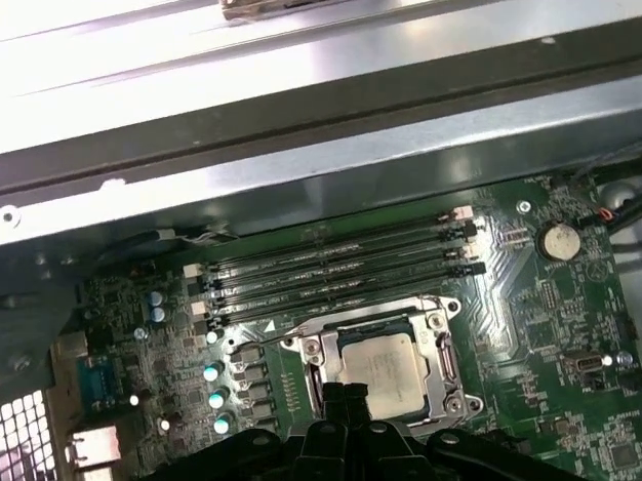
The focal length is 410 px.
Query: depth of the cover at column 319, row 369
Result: 22.2 cm
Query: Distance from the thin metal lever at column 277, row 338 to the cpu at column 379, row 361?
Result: 5.8 cm
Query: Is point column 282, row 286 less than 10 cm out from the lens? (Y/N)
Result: N
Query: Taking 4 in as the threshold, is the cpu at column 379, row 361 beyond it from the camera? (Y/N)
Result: Y
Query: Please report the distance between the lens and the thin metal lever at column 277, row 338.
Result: 22.7 cm
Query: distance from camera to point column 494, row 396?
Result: 22.5 cm
